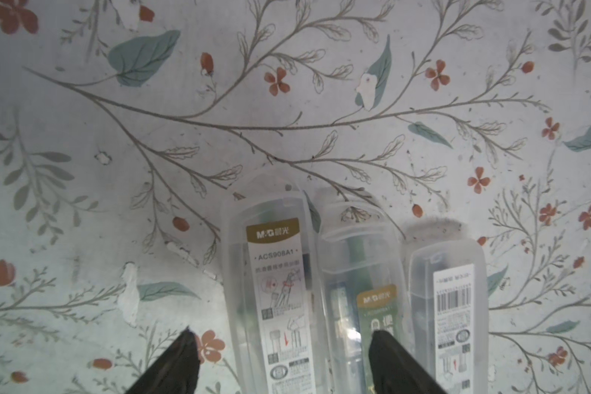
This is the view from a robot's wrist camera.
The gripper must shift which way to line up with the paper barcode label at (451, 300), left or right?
right
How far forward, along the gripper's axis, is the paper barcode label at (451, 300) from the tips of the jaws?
0.036 meters
